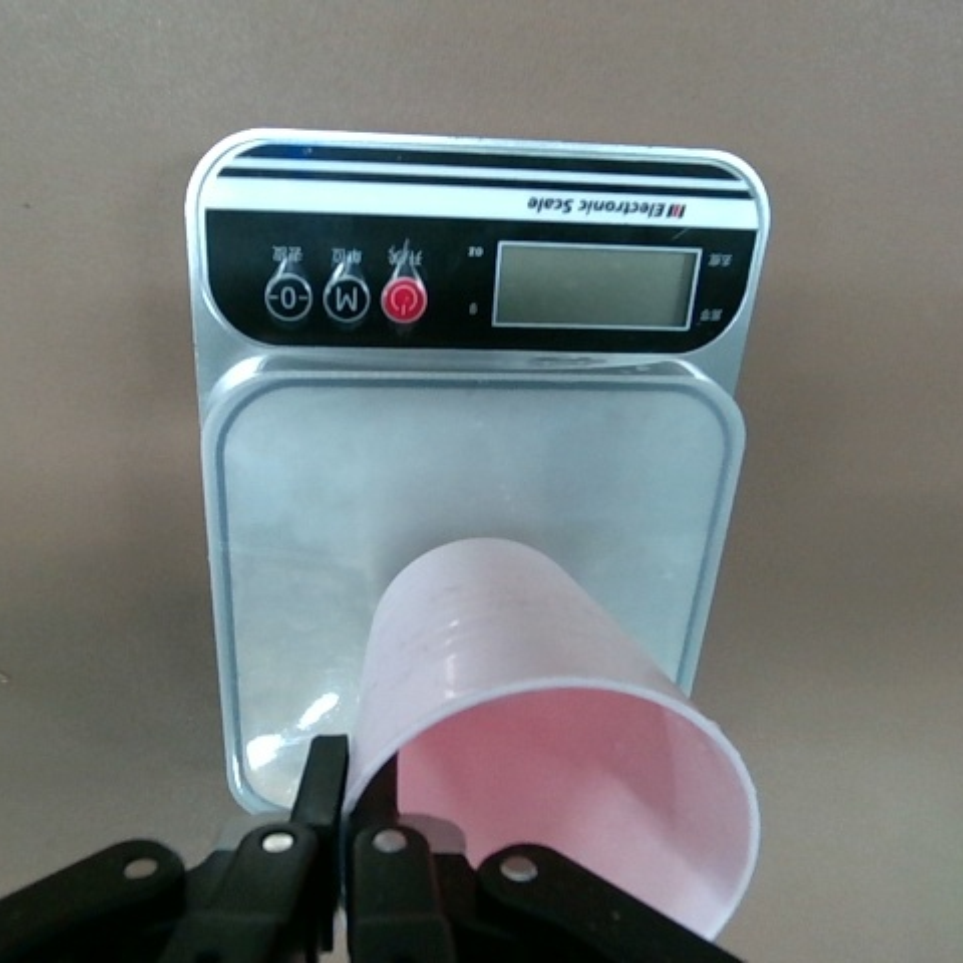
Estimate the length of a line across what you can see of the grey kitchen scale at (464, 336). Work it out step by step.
True span ~ 14.6 cm
Opposite edges: (203, 470), (737, 470)
Span in pixels = 737 - 203 = 534 px
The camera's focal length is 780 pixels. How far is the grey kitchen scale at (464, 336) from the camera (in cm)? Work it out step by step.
Distance = focal length * true span / span in pixels = 780 * 14.6 / 534 = 21.3 cm
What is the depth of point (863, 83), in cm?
20.8
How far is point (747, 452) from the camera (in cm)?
24.9
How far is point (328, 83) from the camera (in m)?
0.194
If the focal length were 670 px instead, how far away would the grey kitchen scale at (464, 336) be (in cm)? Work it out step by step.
Distance = focal length * true span / span in pixels = 670 * 14.6 / 534 = 18.3 cm
